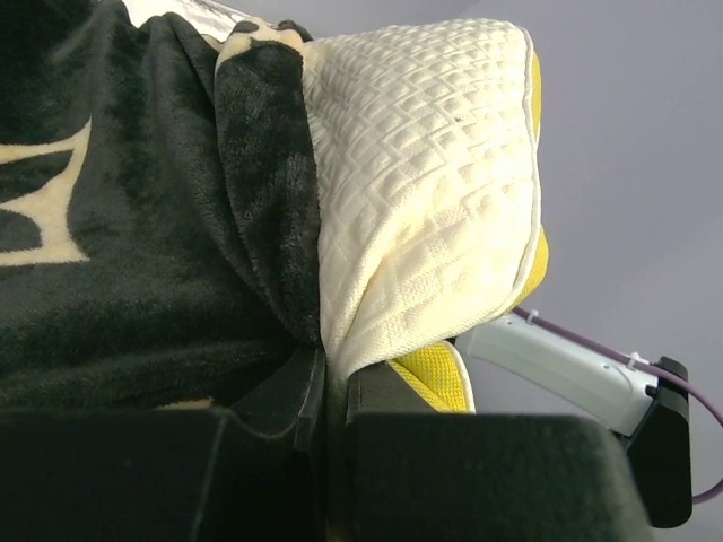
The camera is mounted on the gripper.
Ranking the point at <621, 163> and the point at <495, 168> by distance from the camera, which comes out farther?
The point at <621, 163>, by depth.

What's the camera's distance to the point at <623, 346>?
Close to 713 millimeters.

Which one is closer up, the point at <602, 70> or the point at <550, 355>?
The point at <550, 355> is closer to the camera.

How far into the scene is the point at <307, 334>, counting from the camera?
The point at <307, 334> sits about 120 millimeters away.

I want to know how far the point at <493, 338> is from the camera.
Close to 451 millimeters.

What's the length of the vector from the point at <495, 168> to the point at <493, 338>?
Best guess: 353 millimeters.

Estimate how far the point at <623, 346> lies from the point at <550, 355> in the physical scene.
I get 382 millimeters.

